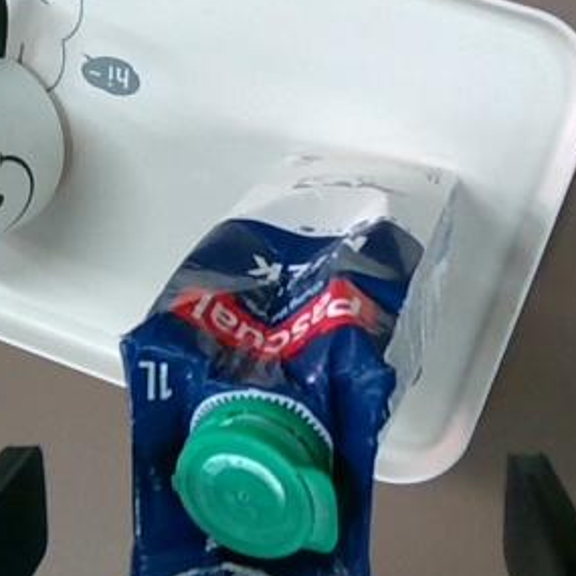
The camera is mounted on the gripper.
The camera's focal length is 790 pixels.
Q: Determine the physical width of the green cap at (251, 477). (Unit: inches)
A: I'd say 1.3 inches.
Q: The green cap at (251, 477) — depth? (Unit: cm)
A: Looks like 15.3 centimetres.
